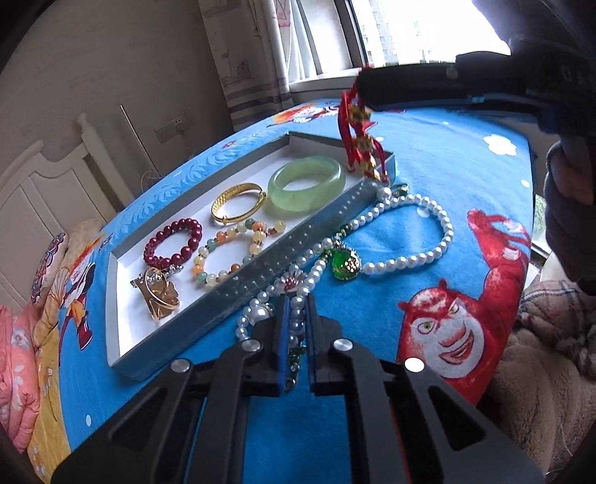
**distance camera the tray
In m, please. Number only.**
0.113

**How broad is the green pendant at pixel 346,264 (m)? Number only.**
0.020

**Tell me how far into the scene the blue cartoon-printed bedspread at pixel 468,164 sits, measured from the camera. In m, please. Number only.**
0.202

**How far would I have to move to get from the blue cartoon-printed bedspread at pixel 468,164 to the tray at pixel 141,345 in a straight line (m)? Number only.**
0.353

